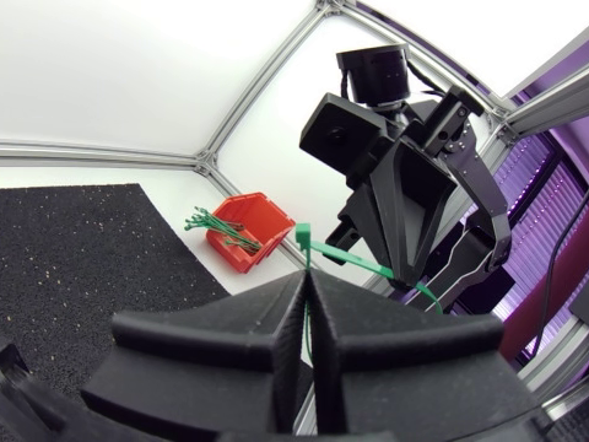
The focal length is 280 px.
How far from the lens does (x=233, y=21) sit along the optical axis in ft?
1.949

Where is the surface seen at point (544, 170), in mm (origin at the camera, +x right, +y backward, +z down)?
(2292, -1758, -416)

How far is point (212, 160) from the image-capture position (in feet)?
3.099

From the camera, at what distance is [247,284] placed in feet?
2.067

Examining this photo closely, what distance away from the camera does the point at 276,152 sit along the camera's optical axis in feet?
2.928

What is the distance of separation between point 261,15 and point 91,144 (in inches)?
23.08

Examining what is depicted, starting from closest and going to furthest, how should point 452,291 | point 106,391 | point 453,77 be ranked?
point 106,391 → point 452,291 → point 453,77

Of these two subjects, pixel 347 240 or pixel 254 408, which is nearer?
pixel 254 408

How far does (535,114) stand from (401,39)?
0.469 m

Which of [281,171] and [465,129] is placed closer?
[465,129]

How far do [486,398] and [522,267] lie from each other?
294.9 cm

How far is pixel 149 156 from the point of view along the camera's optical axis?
69.5cm

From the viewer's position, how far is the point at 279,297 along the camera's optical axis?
7.0 cm

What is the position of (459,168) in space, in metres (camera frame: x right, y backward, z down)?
(0.184, -0.268, -0.056)

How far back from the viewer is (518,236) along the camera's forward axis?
197.6cm

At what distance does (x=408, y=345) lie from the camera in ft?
0.122

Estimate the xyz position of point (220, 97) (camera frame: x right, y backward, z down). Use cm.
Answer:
(-24.3, -80.9, -39.2)

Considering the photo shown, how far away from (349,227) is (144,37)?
588mm

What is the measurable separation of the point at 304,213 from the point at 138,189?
1.668ft

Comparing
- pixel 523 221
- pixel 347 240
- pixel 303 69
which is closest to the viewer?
pixel 347 240

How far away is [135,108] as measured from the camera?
0.577 meters

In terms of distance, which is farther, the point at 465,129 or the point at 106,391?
the point at 465,129

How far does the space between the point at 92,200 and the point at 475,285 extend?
2039 millimetres
